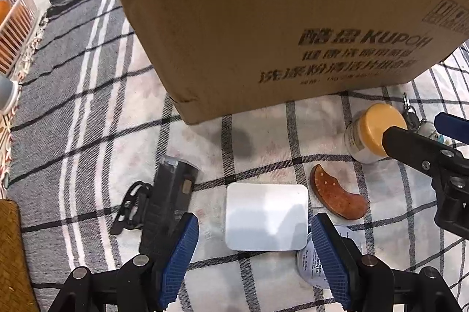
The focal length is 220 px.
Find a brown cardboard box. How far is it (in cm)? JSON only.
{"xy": [248, 10], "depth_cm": 7.0}
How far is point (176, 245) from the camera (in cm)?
8.7
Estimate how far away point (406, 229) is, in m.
0.17
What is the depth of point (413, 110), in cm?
18.8
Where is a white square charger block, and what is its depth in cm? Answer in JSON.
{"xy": [266, 217], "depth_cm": 13.9}
